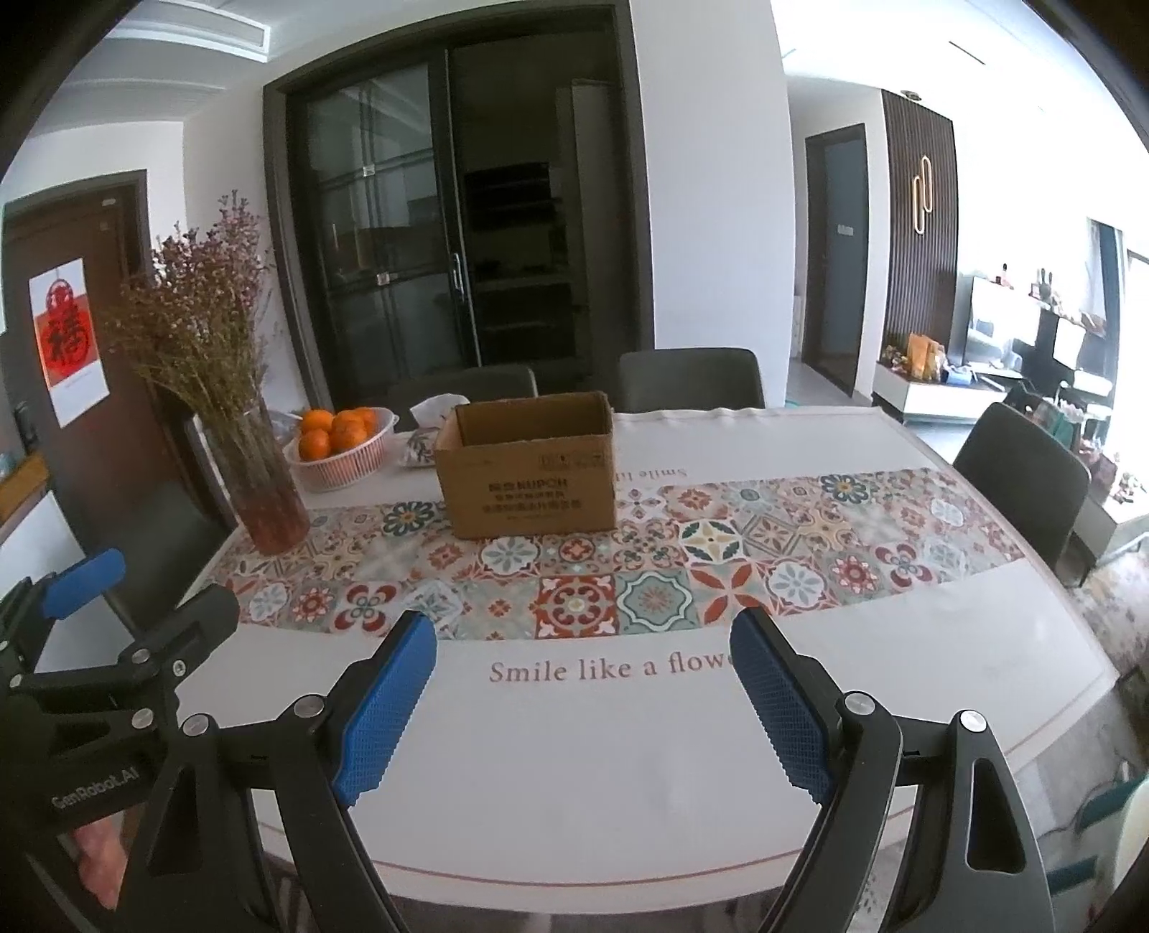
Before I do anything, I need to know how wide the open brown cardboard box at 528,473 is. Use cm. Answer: ~22.9 centimetres
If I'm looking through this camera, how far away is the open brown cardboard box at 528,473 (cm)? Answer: ~55.9 centimetres
